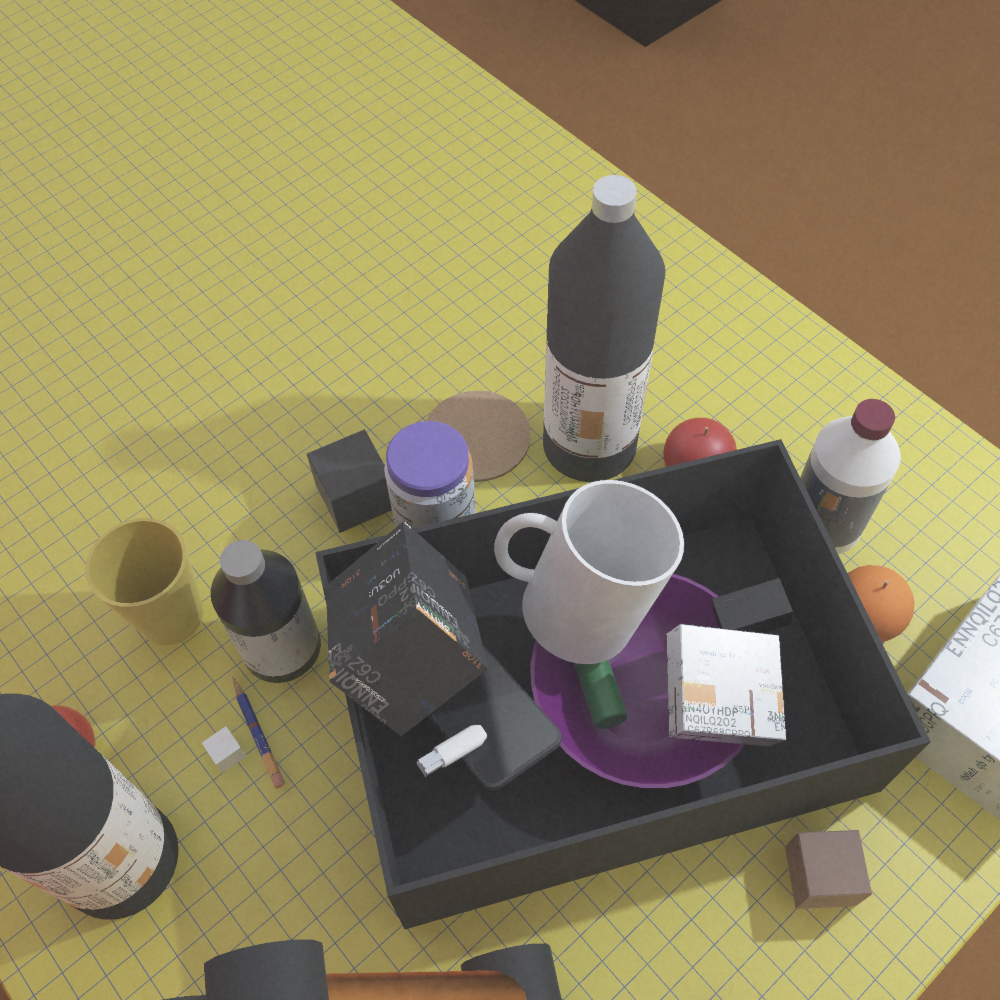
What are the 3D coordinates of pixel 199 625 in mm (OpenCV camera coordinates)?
(-256, 107, 927)

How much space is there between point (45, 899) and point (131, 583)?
0.250 meters

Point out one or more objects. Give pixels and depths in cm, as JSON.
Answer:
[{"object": "coaster", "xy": [487, 430], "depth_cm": 102.2}]

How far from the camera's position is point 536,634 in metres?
0.823

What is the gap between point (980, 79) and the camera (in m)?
2.231

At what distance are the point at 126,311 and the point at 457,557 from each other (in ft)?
1.570

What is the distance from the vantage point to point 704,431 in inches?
37.16

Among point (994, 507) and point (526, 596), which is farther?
point (994, 507)

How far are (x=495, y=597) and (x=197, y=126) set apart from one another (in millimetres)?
697

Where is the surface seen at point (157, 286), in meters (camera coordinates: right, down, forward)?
(-0.355, -0.222, 1.127)

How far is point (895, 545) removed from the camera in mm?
957

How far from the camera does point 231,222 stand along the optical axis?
46.19 inches

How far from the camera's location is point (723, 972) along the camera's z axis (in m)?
0.780

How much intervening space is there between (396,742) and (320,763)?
6.2 centimetres

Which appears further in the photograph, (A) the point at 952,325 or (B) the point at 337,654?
(A) the point at 952,325

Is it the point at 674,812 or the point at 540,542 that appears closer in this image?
the point at 674,812

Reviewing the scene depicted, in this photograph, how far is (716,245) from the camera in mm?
1145

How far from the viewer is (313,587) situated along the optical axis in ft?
3.099
